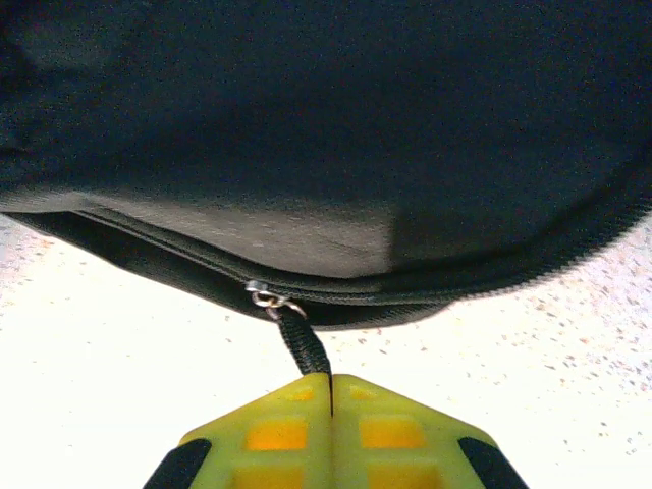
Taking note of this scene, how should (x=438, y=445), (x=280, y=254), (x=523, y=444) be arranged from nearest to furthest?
(x=438, y=445) → (x=280, y=254) → (x=523, y=444)

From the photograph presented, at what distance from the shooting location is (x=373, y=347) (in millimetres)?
207

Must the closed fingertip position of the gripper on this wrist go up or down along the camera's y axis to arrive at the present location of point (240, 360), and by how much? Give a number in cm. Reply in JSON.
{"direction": "down", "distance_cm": 2.4}

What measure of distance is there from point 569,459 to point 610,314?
0.252ft

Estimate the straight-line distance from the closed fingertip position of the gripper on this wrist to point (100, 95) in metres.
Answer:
0.119

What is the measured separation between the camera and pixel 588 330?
0.204 m

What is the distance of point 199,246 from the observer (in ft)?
0.437

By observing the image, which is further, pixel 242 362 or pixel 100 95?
pixel 242 362

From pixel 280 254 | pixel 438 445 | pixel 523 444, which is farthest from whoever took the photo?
pixel 523 444

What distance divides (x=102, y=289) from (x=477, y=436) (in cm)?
21.0

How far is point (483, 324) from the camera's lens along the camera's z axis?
0.676 ft

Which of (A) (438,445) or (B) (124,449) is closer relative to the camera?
(A) (438,445)

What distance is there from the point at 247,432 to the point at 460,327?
162 mm

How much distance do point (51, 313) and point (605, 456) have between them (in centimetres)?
29.8

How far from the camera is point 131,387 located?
0.685 feet

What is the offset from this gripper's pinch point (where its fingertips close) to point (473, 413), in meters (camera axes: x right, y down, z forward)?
(0.073, 0.049, 0.109)

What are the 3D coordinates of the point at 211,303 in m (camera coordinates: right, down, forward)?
(-0.062, 0.029, 0.211)

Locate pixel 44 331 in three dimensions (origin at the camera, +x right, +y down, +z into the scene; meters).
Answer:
(-0.153, 0.045, 0.213)

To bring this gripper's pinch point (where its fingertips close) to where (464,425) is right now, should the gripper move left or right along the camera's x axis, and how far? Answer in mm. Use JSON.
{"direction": "right", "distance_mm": 22}

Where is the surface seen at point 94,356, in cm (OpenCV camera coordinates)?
(-12.5, 5.7, 21.1)

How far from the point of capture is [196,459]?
0.191 feet

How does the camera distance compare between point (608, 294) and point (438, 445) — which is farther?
point (608, 294)

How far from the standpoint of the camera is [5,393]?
21.1cm

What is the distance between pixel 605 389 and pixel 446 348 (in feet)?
0.272

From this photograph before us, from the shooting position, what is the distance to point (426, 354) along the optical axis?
0.206 m

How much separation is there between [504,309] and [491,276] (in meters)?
0.102

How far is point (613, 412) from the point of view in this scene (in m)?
0.200
